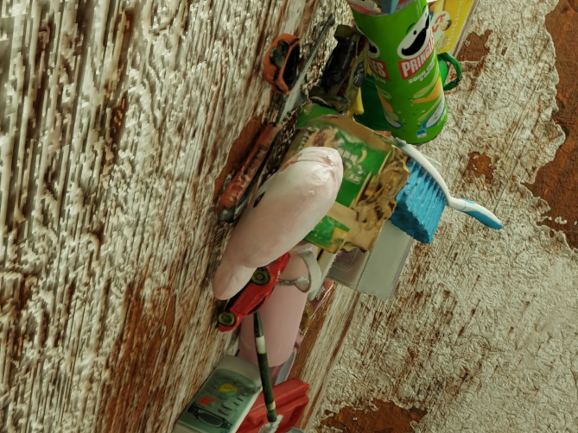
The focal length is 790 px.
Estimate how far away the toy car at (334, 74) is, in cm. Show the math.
Edge pixels: (354, 27), (322, 106)
Physical size across the view ≈ 8.0 cm
Size in pixels = √((354 - 322)² + (106 - 27)²) = 85 px
Distance from the camera = focal length · physical size / size in pixels = 790 · 8.0 / 85 = 74.4 cm
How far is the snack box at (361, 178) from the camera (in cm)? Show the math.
Edge pixels: (361, 125), (307, 241)
Physical size across the view ≈ 12.4 cm
Size in pixels = √((361 - 307)² + (241 - 125)²) = 128 px
Distance from the camera = focal length · physical size / size in pixels = 790 · 12.4 / 128 = 76.5 cm
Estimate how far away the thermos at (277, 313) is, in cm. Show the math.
Edge pixels: (312, 245), (271, 368)
Physical size across the view ≈ 13.8 cm
Size in pixels = √((312 - 271)² + (368 - 245)²) = 130 px
Distance from the camera = focal length · physical size / size in pixels = 790 · 13.8 / 130 = 83.9 cm
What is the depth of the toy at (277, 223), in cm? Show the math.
Edge pixels: (212, 285), (341, 157)
Physical size across the view ≈ 15.1 cm
Size in pixels = √((341 - 212)² + (285 - 157)²) = 182 px
Distance from the camera = focal length · physical size / size in pixels = 790 · 15.1 / 182 = 65.5 cm
